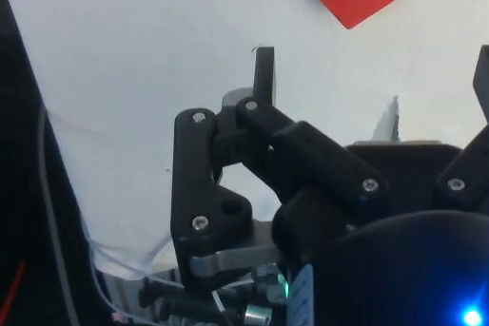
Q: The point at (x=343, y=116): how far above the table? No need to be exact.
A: 0.00 m
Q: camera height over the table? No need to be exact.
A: 0.47 m
